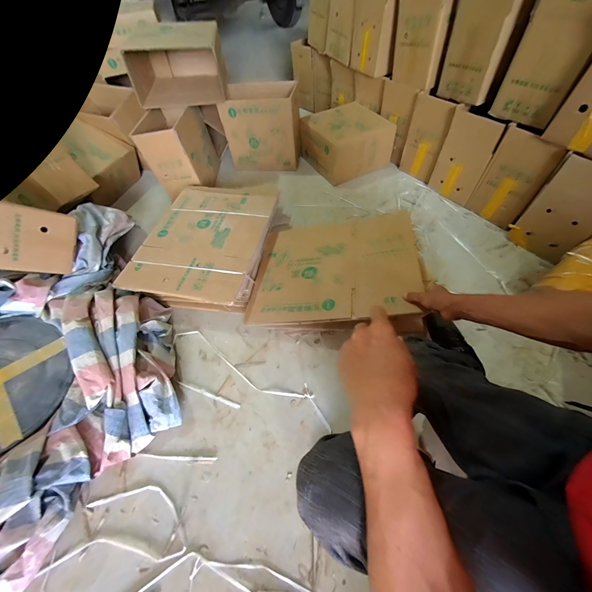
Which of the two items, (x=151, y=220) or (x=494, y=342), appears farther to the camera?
(x=151, y=220)

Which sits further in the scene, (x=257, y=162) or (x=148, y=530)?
(x=257, y=162)

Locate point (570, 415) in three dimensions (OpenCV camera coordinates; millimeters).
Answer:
(391, 171, 375)

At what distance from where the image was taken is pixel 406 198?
1250mm

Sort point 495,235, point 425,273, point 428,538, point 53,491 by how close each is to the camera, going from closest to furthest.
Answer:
1. point 428,538
2. point 53,491
3. point 425,273
4. point 495,235

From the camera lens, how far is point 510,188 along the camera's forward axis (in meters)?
1.028

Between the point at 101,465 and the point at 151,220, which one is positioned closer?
the point at 101,465

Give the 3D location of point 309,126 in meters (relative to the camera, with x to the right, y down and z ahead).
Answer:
(0.064, -0.824, 1.276)

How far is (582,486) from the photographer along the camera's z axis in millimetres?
248

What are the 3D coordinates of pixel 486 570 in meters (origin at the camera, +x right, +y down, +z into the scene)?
(0.172, 0.248, 0.238)

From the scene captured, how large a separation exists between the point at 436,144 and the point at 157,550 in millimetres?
1673

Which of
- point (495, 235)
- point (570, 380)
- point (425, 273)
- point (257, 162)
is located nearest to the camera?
point (570, 380)

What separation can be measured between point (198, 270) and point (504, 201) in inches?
46.40

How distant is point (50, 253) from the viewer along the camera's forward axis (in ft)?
2.682

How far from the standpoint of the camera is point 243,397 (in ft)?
2.664

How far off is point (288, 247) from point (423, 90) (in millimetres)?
928

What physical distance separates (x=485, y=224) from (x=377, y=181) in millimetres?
542

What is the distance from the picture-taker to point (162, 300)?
930 millimetres

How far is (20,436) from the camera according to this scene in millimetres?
664

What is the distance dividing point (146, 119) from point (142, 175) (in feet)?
0.917

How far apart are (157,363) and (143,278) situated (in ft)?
0.921

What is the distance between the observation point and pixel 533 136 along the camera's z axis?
0.861 metres

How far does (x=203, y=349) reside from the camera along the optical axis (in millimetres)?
897
